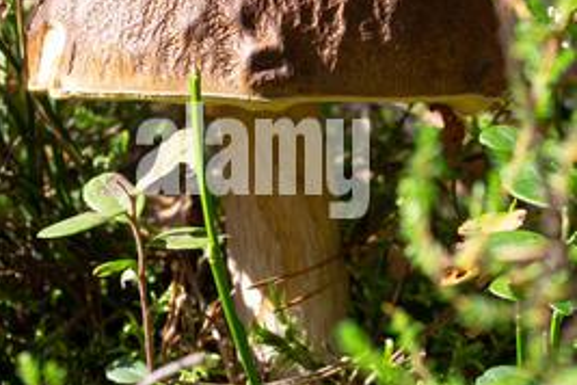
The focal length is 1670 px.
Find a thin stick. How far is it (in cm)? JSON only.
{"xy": [225, 286], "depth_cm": 35.0}
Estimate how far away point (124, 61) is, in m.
0.38
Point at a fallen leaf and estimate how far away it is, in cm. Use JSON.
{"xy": [493, 223], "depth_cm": 36.3}
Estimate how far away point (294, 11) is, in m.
0.38
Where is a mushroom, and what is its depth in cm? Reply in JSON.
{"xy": [266, 27], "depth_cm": 38.0}
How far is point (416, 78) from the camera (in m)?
0.39
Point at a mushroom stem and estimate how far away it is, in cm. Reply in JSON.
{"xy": [286, 256], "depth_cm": 44.6}
